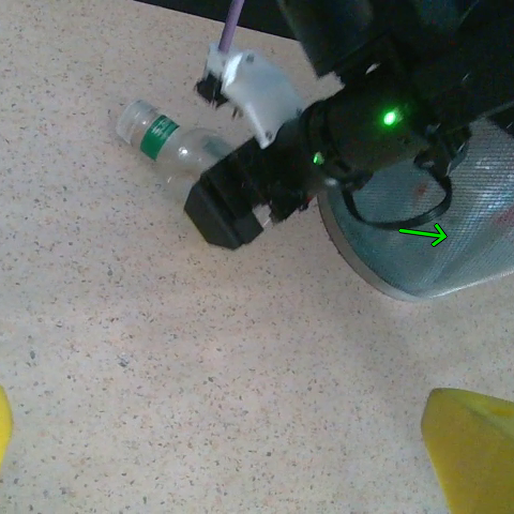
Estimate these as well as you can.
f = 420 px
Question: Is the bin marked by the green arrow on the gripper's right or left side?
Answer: right

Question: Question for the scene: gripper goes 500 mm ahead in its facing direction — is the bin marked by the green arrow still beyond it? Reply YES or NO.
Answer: NO

